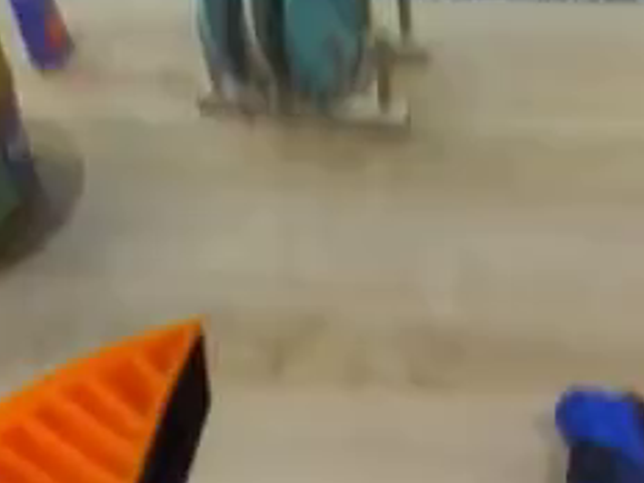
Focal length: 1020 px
Find the depth of the spot at pixel (115, 90). Use centimeters. No need to be exact.
65 cm
Need depth of the spot at pixel (406, 334) from the camera. Use centimeters. No need to be exact.
51 cm
The spot at pixel (151, 229) closer than 100 cm to the lens?
Yes
Estimate the distance between the camera and the spot at pixel (142, 195). Use centimeters. No need to be exact.
59 cm
What's the range from the camera to the spot at pixel (356, 245) (centimeters)? No need to be exact.
55 cm
In this photo, does the spot at pixel (315, 76) lie less than 30 cm from the point the shot was taken from?
No
